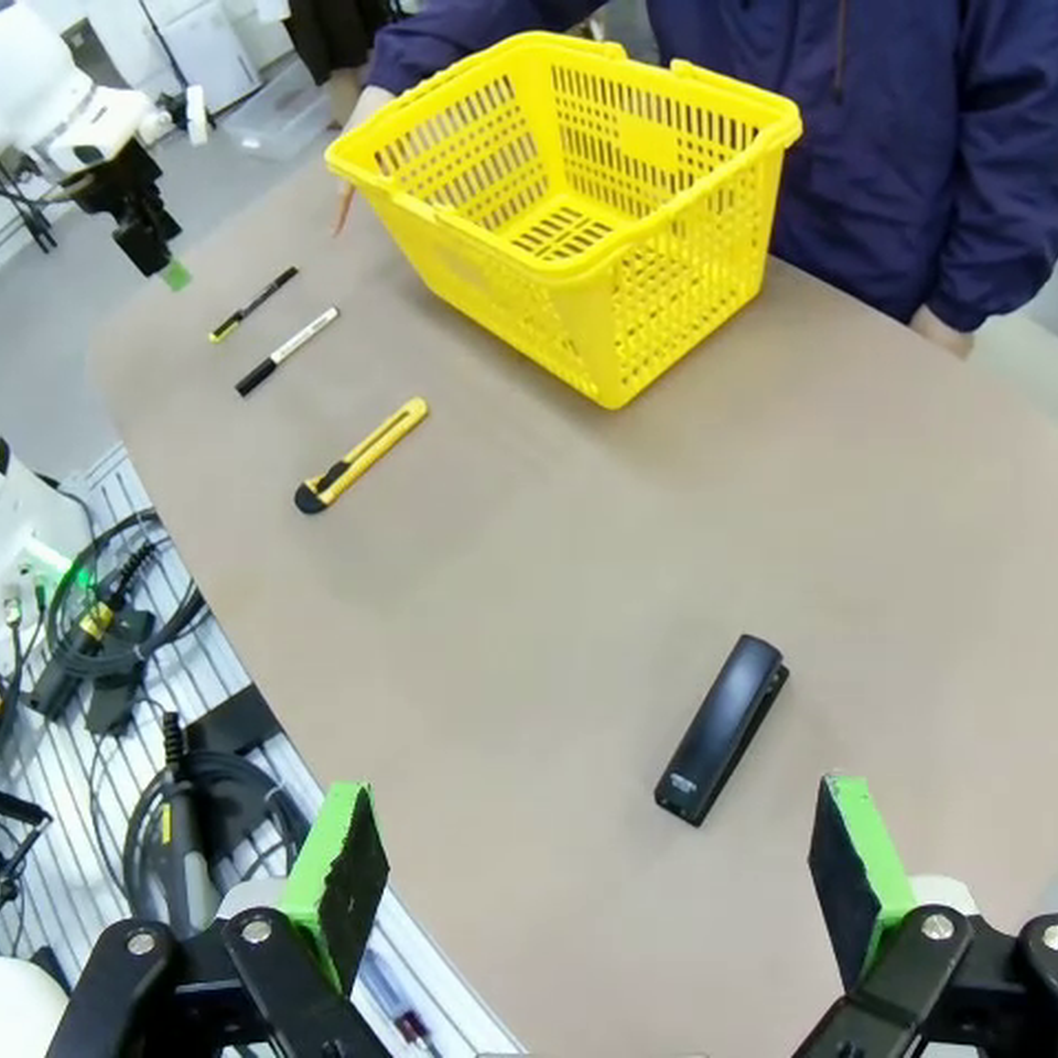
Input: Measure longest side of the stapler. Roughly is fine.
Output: 5 in
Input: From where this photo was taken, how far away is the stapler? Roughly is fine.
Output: 18 in
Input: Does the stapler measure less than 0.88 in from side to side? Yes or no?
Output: no
